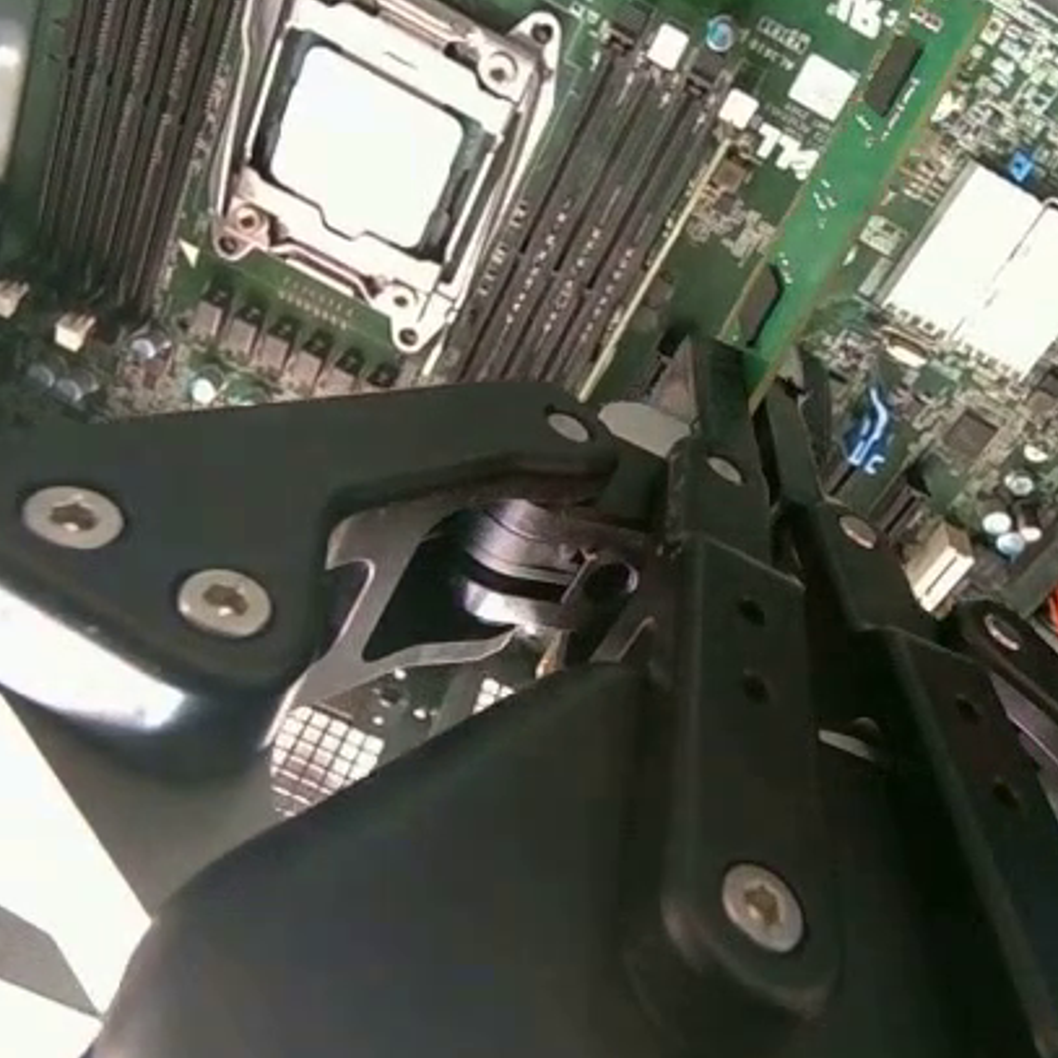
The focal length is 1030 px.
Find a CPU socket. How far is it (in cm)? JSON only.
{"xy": [386, 120], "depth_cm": 26.2}
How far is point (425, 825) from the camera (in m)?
0.07
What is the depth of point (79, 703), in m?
0.07
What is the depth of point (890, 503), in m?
0.30
